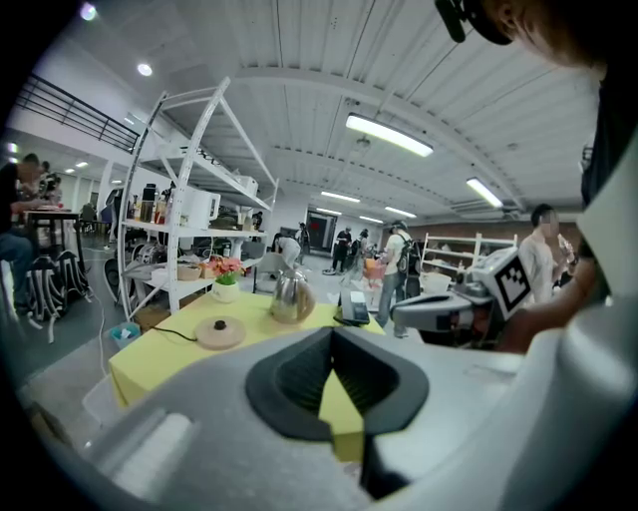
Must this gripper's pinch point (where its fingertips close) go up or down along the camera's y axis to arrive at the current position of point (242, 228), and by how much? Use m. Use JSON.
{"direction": "up", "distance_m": 0.334}

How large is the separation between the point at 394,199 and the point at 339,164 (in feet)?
8.270

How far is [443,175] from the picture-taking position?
8.036 feet

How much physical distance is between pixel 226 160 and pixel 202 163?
115.1 cm

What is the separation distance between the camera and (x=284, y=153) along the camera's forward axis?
2910mm

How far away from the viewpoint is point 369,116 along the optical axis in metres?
1.583

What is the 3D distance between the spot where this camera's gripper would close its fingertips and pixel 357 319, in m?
0.530

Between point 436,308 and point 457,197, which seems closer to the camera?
point 436,308

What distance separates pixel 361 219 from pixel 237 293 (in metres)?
4.948

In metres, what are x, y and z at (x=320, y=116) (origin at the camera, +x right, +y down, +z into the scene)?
(-0.081, -2.042, 1.768)

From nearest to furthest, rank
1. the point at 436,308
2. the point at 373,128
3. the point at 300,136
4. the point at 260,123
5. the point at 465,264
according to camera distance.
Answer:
the point at 436,308 < the point at 373,128 < the point at 260,123 < the point at 300,136 < the point at 465,264

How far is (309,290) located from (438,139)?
8.839 feet

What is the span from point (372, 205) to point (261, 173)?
3975 mm

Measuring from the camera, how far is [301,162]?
3363 millimetres

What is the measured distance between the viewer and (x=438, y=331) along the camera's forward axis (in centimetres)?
15.1

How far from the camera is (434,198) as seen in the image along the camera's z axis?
342.3 centimetres

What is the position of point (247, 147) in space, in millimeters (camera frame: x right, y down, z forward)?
(-738, -1009, 1152)

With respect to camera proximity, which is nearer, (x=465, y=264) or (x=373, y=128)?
(x=373, y=128)

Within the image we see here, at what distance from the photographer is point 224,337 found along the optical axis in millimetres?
350

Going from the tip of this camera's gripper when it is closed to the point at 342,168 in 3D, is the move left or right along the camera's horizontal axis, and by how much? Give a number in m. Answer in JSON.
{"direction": "right", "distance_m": 0.358}

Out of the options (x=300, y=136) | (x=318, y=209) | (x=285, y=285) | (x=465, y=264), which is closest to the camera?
(x=285, y=285)

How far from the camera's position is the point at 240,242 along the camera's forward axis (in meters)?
1.666

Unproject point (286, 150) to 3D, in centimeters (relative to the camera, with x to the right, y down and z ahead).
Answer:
(-87.1, -230.4, 289.6)

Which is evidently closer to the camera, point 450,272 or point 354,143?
point 354,143

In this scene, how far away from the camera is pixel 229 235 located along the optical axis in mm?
1185

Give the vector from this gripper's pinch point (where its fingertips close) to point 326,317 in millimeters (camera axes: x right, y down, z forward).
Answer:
(-5, 224, 513)

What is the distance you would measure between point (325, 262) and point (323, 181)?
9.029ft
